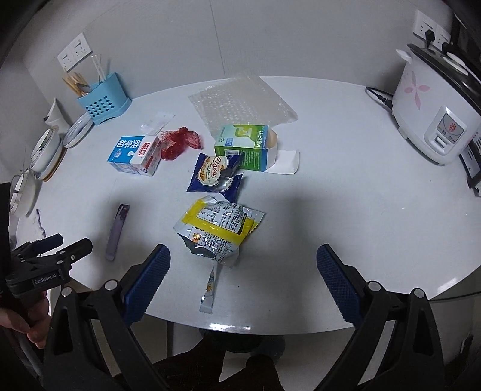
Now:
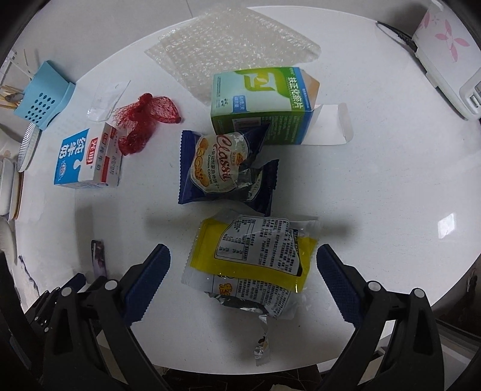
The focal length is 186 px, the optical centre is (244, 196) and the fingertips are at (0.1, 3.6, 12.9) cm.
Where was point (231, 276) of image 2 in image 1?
[202, 229]
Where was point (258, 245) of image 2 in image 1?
[221, 213]
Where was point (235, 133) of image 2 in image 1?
[224, 156]
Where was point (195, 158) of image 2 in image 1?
[202, 166]
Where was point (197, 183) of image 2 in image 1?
[199, 178]
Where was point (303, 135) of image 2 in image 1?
[264, 165]
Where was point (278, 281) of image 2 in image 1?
[227, 237]
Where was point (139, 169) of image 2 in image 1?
[169, 169]
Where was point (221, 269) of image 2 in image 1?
[197, 224]
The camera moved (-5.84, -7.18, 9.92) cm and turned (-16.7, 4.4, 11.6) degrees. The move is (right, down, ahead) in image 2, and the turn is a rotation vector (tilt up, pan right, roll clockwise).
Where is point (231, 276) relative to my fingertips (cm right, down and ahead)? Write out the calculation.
In image 1: (202, 229)
Lens distortion: small
With the camera's turn undone = (202, 229) rotated by (16.7, -4.4, -11.6) degrees = (190, 184)
Disparity in y = 184 − 276 = -92 px
Pixels from centre = 184 − 196 = -12 px
Depth = (focal length × move down − pixels from centre × move ahead) ÷ disparity = (186 × (-7.18) − (-12) × 9.92) ÷ (-92) = (-1335.48 − (-119.04)) ÷ (-92) = -1216.44 ÷ (-92) = 13.2 cm
Right of the camera ≈ -1.0 cm
Down from the camera ≈ 6.2 cm
From the fingertips = (right, down, depth) − fingertips = (-1.0, 6.2, 13.2) − (0.1, 3.6, 12.9) = (-1.1, 2.6, 0.3) cm
Between the fingers? no
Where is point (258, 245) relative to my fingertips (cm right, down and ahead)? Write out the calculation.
In image 1: (221, 213)
Lens distortion: small
With the camera's turn undone = (221, 213) rotated by (16.7, -4.4, -11.6) degrees = (204, 164)
Disparity in y = 164 − 245 = -81 px
Pixels from centre = 164 − 196 = -32 px
Depth = (focal length × move down − pixels from centre × move ahead) ÷ disparity = (186 × (-7.18) − (-32) × 9.92) ÷ (-81) = (-1335.48 − (-317.44)) ÷ (-81) = -1018.04 ÷ (-81) = 12.6 cm
Right of the camera ≈ 1.0 cm
Down from the camera ≈ 3.5 cm
From the fingertips = (right, down, depth) − fingertips = (1.0, 3.5, 12.6) − (0.1, 3.6, 12.9) = (0.9, -0.1, -0.3) cm
Between the fingers? yes
